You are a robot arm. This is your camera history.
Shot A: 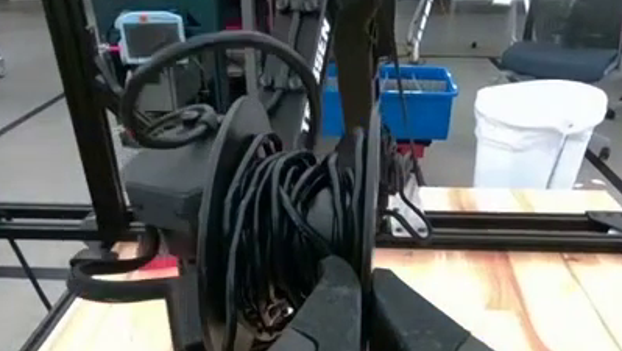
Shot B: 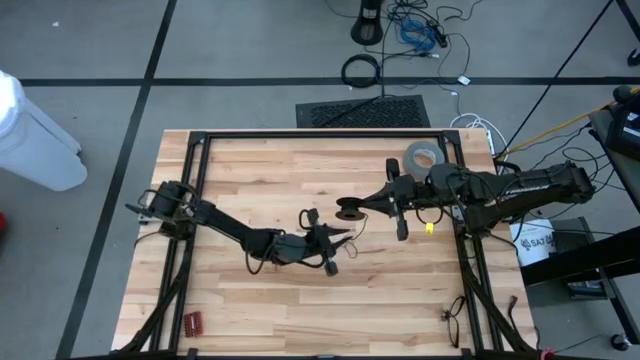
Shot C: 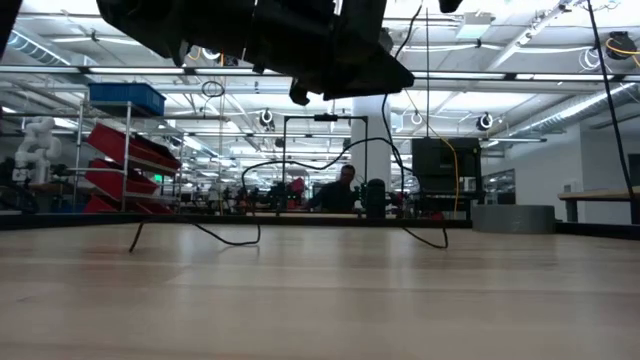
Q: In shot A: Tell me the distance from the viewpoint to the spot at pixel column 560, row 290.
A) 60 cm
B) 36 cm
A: A
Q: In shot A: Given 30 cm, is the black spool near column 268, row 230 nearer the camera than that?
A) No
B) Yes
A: B
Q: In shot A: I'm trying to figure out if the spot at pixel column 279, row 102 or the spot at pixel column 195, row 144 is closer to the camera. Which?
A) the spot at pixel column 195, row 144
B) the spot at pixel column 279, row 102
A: A
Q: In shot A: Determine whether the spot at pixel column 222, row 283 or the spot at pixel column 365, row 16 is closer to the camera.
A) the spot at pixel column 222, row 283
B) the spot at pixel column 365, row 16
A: A
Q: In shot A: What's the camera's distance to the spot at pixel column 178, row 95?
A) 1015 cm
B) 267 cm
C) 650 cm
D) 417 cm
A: B
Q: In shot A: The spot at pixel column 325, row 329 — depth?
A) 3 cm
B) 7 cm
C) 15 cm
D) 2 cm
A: B
